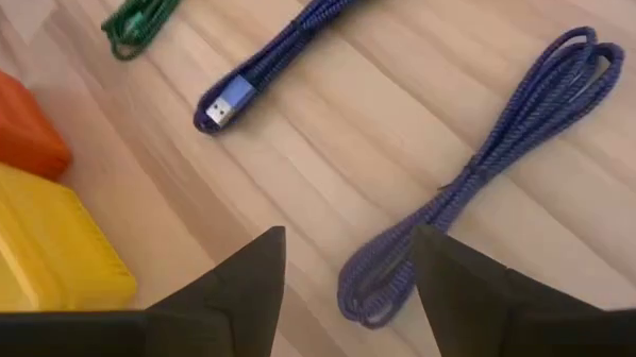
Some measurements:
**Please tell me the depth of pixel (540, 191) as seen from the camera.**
156mm

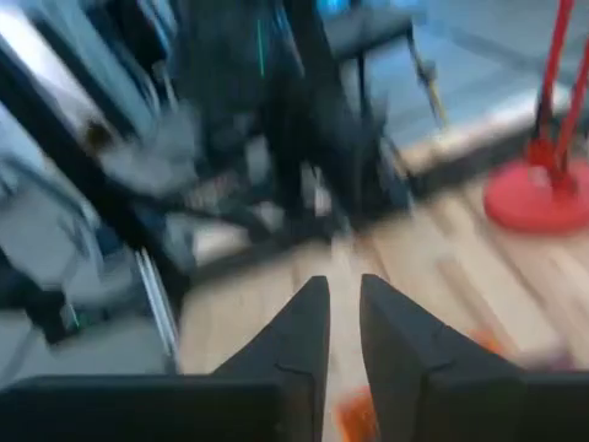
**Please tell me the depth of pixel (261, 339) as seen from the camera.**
68mm

